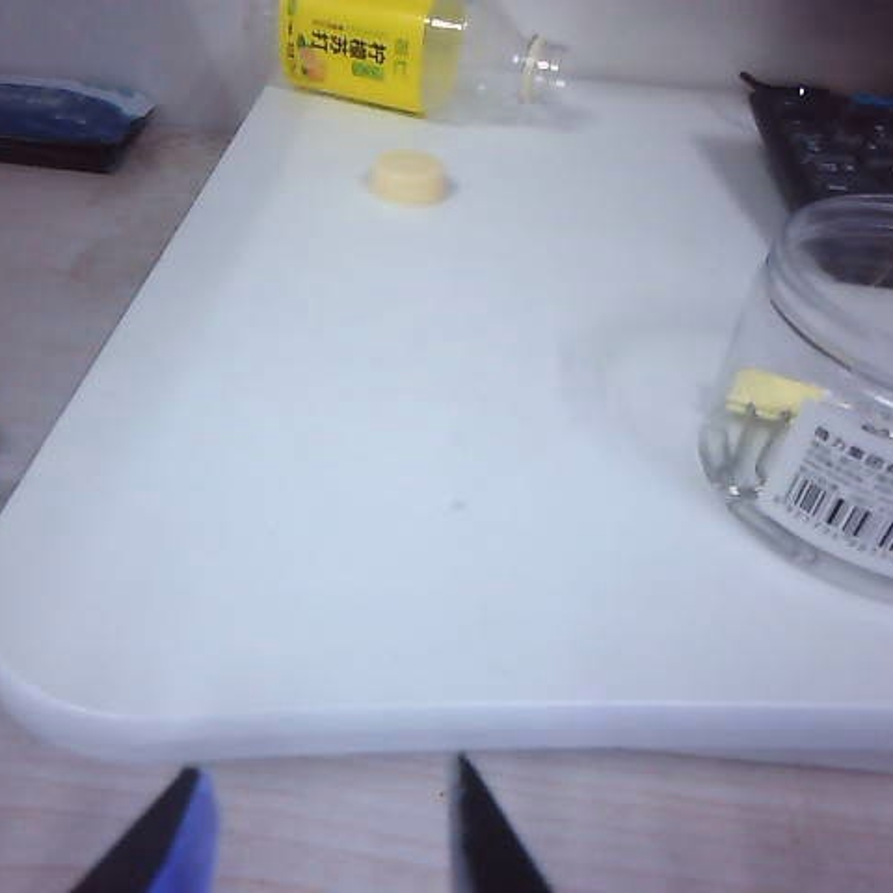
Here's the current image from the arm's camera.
Give the lateral move that would center the gripper on the yellow clips seen at (774,395). [centimetres] Just the number. Count left as positive.
-9.9
Along the tool's pointing axis, how far past the tip is the yellow clips seen at (774,395) (centimetres)? Just the number.
13.1
